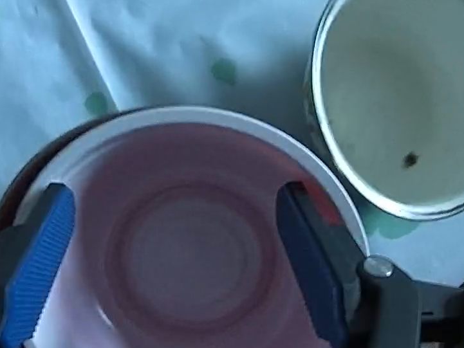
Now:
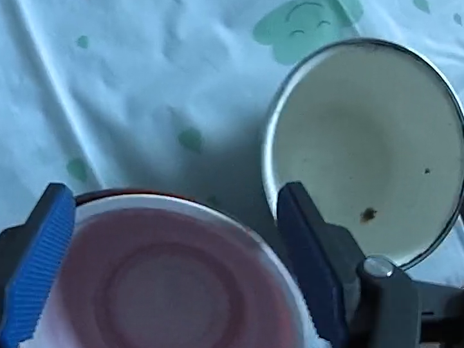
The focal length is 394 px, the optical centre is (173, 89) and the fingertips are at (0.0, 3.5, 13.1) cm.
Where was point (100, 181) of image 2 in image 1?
[122, 116]
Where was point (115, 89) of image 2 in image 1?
[141, 18]
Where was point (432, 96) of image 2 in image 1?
out of view
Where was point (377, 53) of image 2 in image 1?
out of view
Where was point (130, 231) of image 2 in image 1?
[151, 171]
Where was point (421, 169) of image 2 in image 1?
[463, 112]
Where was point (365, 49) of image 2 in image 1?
out of view
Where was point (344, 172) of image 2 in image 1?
[386, 112]
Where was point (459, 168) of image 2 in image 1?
out of view
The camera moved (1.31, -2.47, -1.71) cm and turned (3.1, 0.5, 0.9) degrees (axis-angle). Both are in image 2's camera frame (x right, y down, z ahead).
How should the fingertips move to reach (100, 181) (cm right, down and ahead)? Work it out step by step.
Match in image 1: (122, 116)
Lens distortion: small
With the camera's turn undone = (122, 116) rotated by (-3.1, -0.5, -0.9) degrees = (119, 138)
Parallax in y = 138 - 181 = -43 px
Pixels from centre = 138 - 89 = 49 px
Depth = (focal length * move down - pixels from centre * move ahead) / parallax = (394 * (-2.47) - 49 * (-1.71)) / (-43) = (-973.18 - (-83.79)) / (-43) = -889.39 / (-43) = 20.7 cm
Right of the camera ≈ -4.0 cm
Down from the camera ≈ 4.9 cm
From the fingertips = (right, down, depth) - fingertips = (-4.0, 4.9, 20.7) - (0.0, 3.5, 13.1) = (-4.0, 1.4, 7.6) cm
Is that point where the fingertips would close? no
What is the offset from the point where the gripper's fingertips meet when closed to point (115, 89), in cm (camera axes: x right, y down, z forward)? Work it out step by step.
Match in image 1: (141, 18)
Lens distortion: small
With the camera's turn undone = (141, 18) rotated by (-3.1, -0.5, -0.9) degrees = (137, 40)
Parallax in y = 40 - 89 = -49 px
Pixels from centre = 40 - 89 = -49 px
Depth = (focal length * move down - pixels from centre * move ahead) / parallax = (394 * (-2.47) - (-49) * (-1.71)) / (-49) = (-973.18 - 83.79) / (-49) = -1056.97 / (-49) = 21.6 cm
Right of the camera = (x - centre x) * depth / focal length = (115 - 173) * 21.6 / 394 = -3.2 cm
Down from the camera = (y - centre y) * depth / focal length = (89 - 89) * 21.6 / 394 = 0.0 cm
From the fingertips = (right, down, depth) - fingertips = (-3.2, 0.0, 21.6) - (0.0, 3.5, 13.1) = (-3.2, -3.5, 8.5) cm
Is that point where the fingertips would close? no
